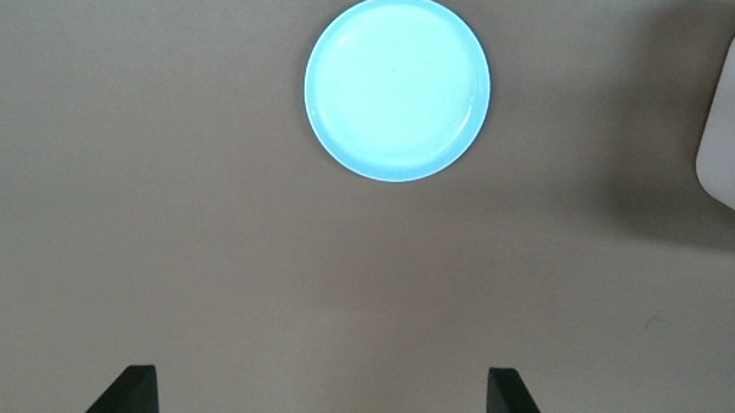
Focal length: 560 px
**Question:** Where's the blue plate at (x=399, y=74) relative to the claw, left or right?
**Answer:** right

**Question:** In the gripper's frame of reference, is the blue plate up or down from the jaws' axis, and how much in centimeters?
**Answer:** 14.1 up

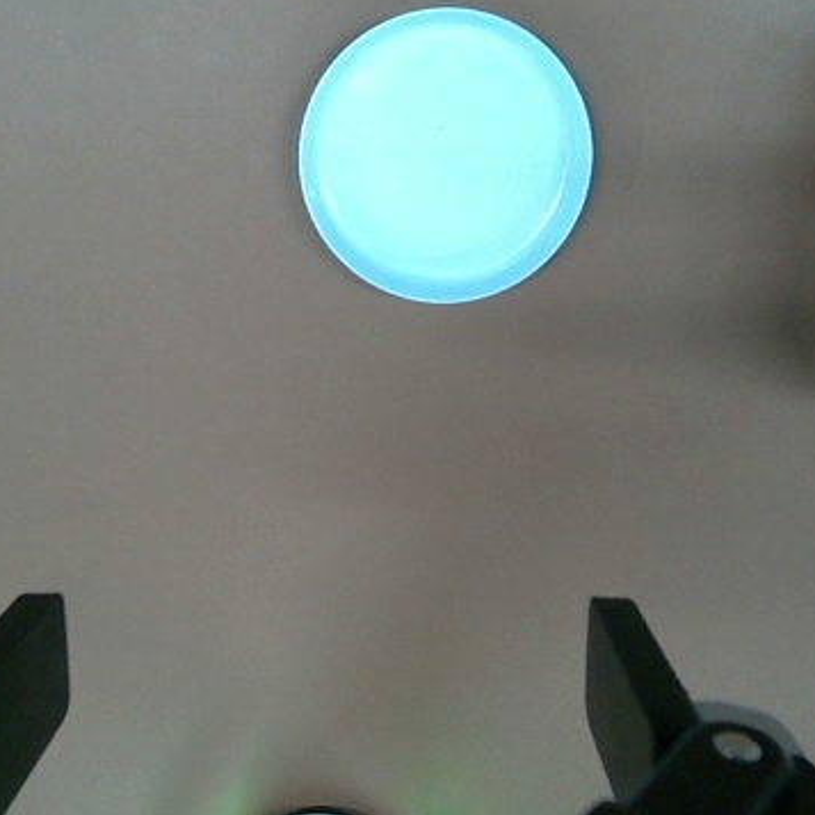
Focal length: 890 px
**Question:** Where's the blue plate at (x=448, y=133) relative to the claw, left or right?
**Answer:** right

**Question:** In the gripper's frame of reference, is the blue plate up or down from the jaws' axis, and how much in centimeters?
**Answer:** 14.1 up

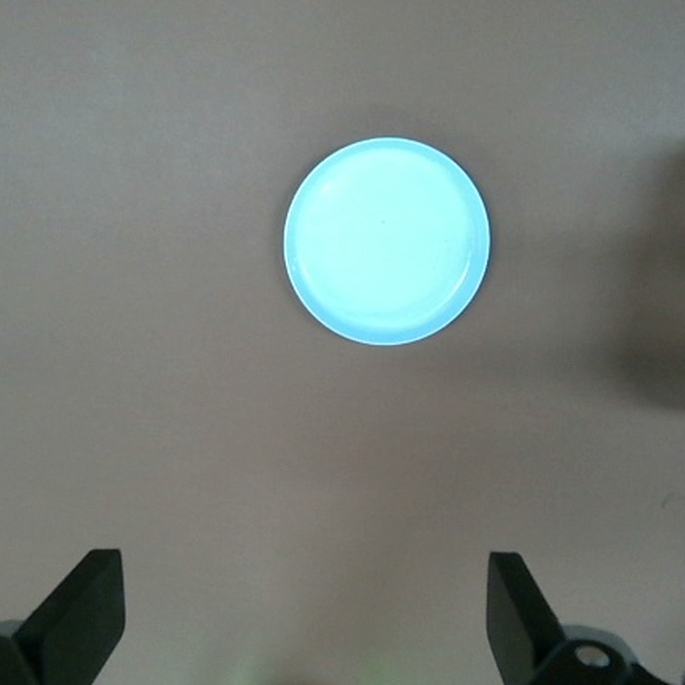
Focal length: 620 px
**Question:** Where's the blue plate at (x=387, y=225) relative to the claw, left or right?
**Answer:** right

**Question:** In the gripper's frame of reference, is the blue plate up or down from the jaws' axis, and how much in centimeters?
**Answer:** 14.3 up

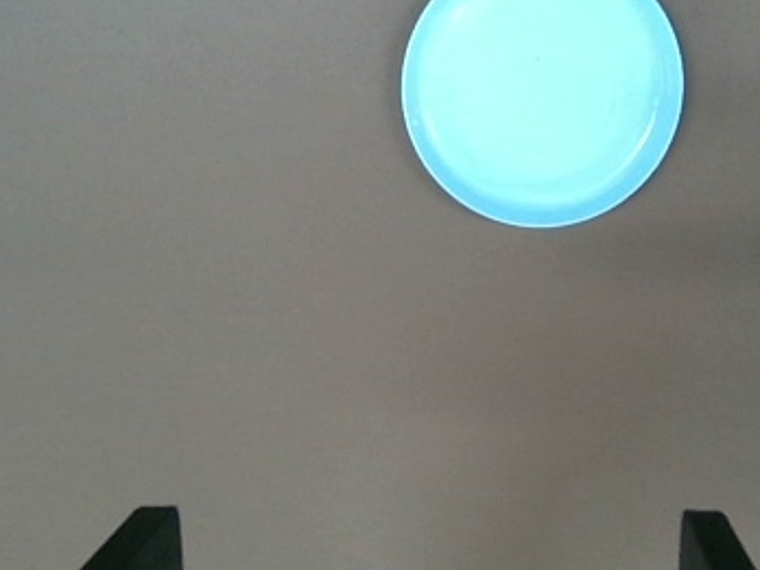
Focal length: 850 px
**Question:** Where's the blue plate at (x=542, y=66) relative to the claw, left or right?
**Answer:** right

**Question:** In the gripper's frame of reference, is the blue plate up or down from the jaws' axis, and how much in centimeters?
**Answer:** 14.1 up

